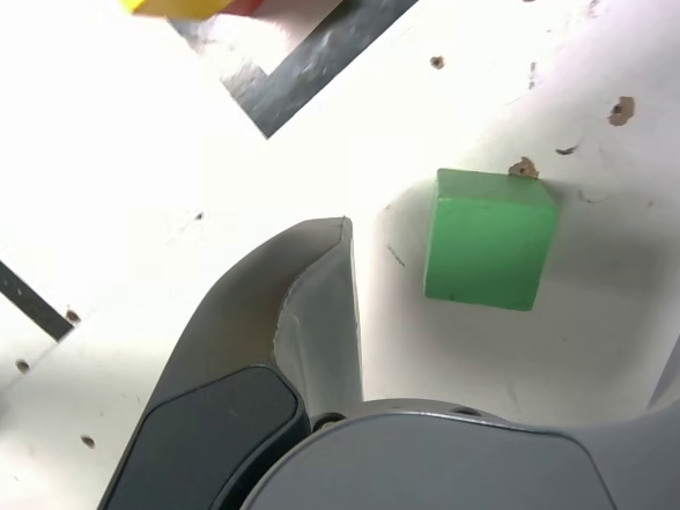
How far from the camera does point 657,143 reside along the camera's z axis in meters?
0.168

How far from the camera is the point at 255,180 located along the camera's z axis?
0.205 metres

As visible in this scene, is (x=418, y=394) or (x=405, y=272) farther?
(x=418, y=394)

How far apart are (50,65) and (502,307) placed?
0.217 m

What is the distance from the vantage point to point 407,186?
19.3cm

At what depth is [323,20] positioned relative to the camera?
0.568 ft

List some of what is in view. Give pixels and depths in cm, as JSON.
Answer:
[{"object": "green cube", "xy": [489, 239], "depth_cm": 15.4}]

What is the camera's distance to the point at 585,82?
0.540ft

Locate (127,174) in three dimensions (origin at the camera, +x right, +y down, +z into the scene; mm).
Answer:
(-101, -39, 216)

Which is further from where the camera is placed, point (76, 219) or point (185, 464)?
point (76, 219)

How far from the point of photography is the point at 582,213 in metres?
0.184

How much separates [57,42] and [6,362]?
0.678 feet

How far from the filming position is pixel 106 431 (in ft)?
0.977

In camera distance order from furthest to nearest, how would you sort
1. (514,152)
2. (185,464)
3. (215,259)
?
(215,259) → (514,152) → (185,464)

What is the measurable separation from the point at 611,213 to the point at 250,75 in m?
0.158

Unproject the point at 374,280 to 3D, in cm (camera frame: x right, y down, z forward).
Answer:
(1.6, 1.2, 21.4)

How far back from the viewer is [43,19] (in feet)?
0.634

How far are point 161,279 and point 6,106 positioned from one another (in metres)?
0.106
